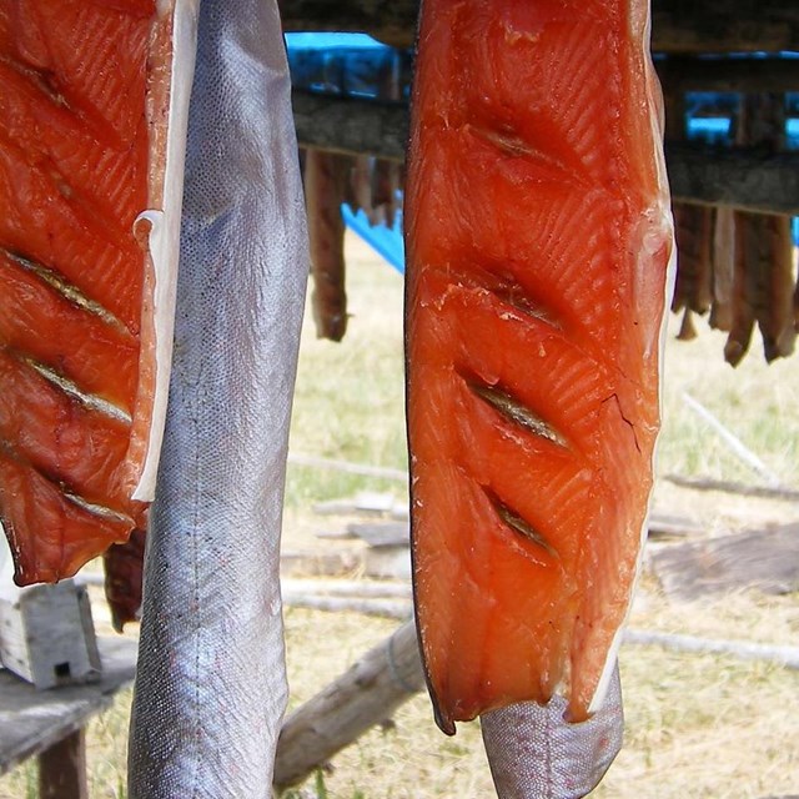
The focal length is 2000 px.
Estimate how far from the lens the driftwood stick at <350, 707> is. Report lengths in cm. About 408.2 centimetres.
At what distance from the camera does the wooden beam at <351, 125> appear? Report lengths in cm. About 317.3 centimetres.
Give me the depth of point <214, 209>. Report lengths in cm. About 230.2 centimetres.
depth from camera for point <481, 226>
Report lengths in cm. About 219.4 centimetres.
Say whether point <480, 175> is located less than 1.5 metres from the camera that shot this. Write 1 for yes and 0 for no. 0
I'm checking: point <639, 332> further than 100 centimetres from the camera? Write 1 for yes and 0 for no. 1
